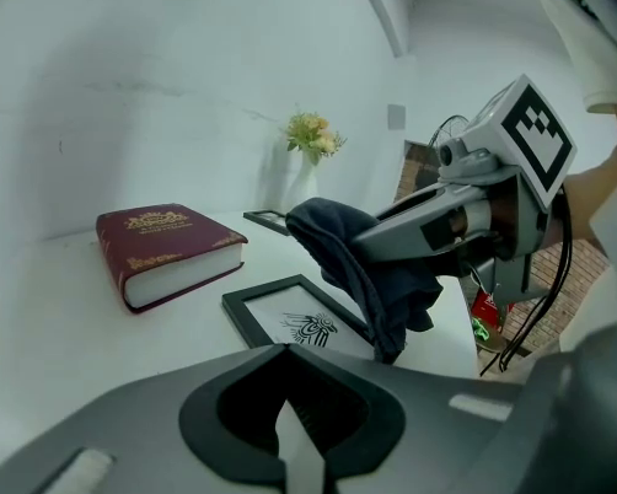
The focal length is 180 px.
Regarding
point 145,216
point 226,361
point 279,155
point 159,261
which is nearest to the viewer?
point 226,361

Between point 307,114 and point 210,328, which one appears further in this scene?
point 307,114

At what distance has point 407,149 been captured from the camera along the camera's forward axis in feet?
5.126

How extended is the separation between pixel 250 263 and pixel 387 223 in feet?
0.667

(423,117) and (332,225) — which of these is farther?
(423,117)

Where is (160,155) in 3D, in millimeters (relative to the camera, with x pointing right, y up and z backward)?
(-300, 199, -294)

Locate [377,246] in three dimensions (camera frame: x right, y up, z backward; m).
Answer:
(0.051, 0.001, -0.134)

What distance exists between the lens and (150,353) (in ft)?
0.332

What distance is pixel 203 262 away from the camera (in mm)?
186

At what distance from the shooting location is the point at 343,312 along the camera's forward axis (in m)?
0.201

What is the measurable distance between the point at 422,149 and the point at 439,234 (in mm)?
1895

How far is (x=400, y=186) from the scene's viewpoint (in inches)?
66.96

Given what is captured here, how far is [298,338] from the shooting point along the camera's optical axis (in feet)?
0.510

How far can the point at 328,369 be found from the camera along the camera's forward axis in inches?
2.89

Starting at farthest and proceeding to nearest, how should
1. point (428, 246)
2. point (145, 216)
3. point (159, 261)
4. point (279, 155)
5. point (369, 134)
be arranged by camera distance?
point (369, 134) > point (279, 155) > point (145, 216) > point (159, 261) > point (428, 246)

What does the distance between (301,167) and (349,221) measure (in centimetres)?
42.8

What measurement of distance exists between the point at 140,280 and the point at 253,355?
0.131 meters

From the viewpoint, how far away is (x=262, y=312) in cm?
17.3

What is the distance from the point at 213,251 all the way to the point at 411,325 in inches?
8.65

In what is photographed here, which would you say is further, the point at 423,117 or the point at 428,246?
the point at 423,117

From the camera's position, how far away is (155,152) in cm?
28.4

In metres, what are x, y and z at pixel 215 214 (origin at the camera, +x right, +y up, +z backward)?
(-0.241, 0.089, -0.446)

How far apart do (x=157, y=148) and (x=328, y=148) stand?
420mm
